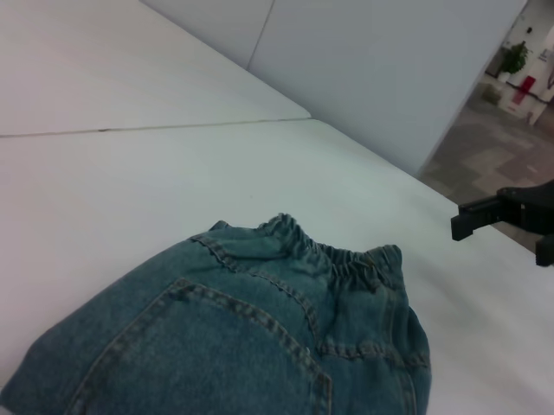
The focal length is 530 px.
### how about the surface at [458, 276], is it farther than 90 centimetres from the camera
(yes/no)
No

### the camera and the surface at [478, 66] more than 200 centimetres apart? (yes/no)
No

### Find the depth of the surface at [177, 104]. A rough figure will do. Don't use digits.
Sixty-nine centimetres

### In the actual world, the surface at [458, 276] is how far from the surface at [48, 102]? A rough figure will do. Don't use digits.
Forty-seven centimetres

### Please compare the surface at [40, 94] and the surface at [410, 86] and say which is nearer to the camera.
The surface at [40, 94]

